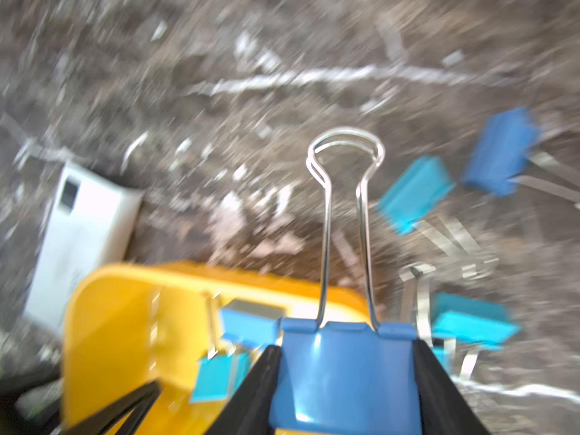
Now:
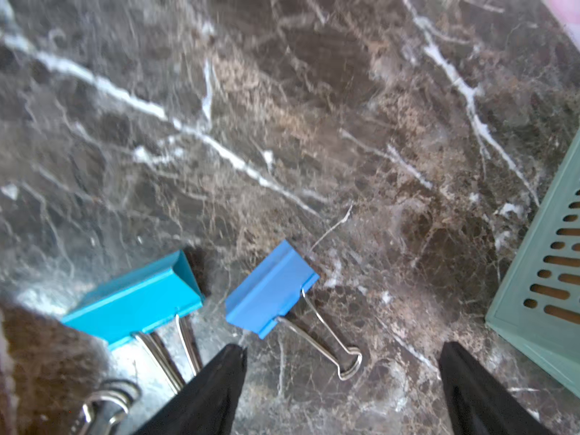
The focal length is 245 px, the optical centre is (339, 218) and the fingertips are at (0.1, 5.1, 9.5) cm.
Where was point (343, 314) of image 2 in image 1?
[574, 157]
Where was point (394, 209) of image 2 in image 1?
out of view
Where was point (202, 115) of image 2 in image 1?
[389, 58]
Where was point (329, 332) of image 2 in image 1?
[567, 176]
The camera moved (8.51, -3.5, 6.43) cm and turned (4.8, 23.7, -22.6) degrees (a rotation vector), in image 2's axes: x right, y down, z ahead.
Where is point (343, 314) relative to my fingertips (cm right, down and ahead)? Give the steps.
Same point in image 1: (574, 157)
Lens distortion: small
With the camera's turn undone = (574, 157) rotated by (-4.8, -23.7, 22.6) degrees = (430, 245)
Disparity in x = 430 - 343 = 87 px
Pixels from centre = 430 - 339 = 91 px
Depth = (focal length * move right - pixels from centre * move ahead) / disparity = (245 * 8.51 - 91 * 6.43) / 87 = (2084.95 - 585.13) / 87 = 1499.82 / 87 = 17.2 cm
Right of the camera ~ 0.3 cm
Down from the camera ~ 6.3 cm
From the fingertips = (right, down, depth) - fingertips = (0.3, 6.3, 17.2) - (0.1, 5.1, 9.5) = (0.2, 1.2, 7.7) cm
Between the fingers? no
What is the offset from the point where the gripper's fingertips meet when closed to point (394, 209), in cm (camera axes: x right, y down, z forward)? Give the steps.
Same point in image 1: out of view, so can't triangulate
Depth by eye ~ 18.5 cm
Right of the camera = (x - centre x) * depth / focal length = (394 - 339) * 18.5 / 245 = 4.2 cm
Down from the camera = (y - centre y) * depth / focal length = (209 - 218) * 18.5 / 245 = -0.7 cm
From the fingertips = (right, down, depth) - fingertips = (4.2, -0.7, 18.5) - (0.1, 5.1, 9.5) = (4.1, -5.8, 9.0) cm
Between the fingers? no
